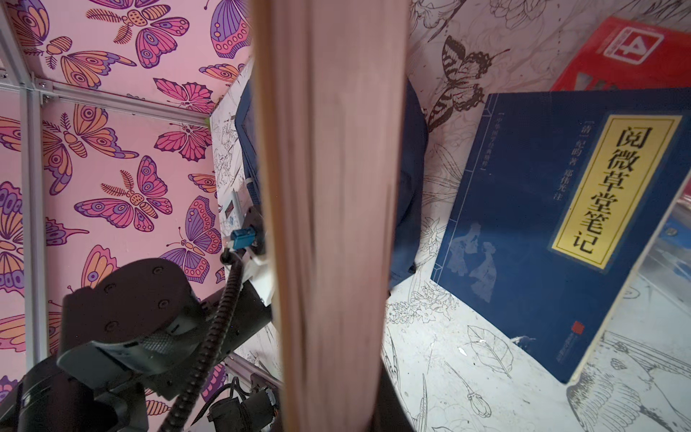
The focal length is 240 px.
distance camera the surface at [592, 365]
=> Approximately 192 mm.
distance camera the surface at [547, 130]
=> Approximately 192 mm.
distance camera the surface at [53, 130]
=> Approximately 611 mm.
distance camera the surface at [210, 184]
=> Approximately 848 mm.
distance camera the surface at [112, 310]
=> Approximately 156 mm.
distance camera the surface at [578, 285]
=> Approximately 172 mm.
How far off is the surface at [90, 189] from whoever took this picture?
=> Its depth is about 639 mm.
